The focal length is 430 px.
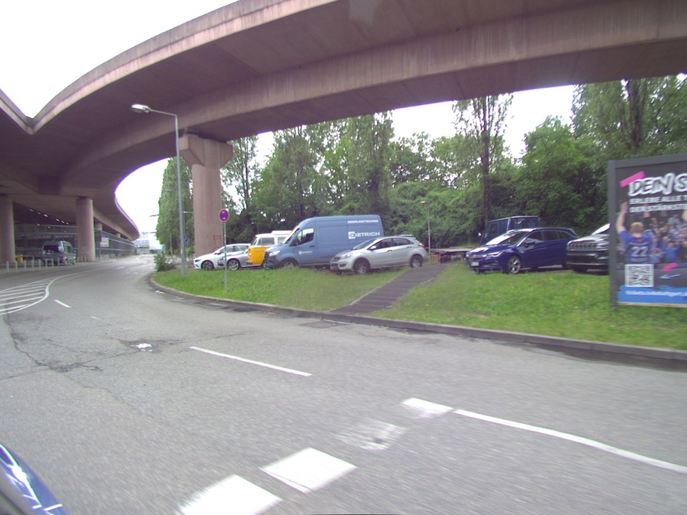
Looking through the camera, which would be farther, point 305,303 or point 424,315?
point 305,303

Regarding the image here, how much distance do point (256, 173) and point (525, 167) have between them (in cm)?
3500

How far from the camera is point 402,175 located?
53072mm

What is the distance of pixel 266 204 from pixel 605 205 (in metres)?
34.6

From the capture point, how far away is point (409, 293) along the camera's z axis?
10402 millimetres

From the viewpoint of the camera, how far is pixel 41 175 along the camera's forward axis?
57651mm

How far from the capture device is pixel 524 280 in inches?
472

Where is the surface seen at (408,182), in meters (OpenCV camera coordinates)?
(8.38, -9.47, 55.02)

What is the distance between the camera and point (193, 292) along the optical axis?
16.5m

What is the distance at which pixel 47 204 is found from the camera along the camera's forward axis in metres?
68.9

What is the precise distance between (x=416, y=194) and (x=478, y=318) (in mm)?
36564

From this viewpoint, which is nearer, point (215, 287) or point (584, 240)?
point (584, 240)

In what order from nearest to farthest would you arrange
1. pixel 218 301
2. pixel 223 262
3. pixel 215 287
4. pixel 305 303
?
pixel 305 303 < pixel 218 301 < pixel 215 287 < pixel 223 262

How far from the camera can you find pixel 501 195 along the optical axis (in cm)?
3584

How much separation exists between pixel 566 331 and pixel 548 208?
2753 centimetres

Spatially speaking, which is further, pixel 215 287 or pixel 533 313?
pixel 215 287

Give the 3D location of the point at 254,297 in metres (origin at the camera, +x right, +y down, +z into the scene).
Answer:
(-2.77, 1.21, 13.60)

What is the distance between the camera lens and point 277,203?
168 feet

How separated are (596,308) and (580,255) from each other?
15.0ft

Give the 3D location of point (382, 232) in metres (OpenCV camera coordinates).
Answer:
(1.94, -1.19, 20.94)

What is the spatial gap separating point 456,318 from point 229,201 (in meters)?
53.6

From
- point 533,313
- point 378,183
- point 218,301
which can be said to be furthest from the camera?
point 378,183

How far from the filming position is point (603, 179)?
2904 cm
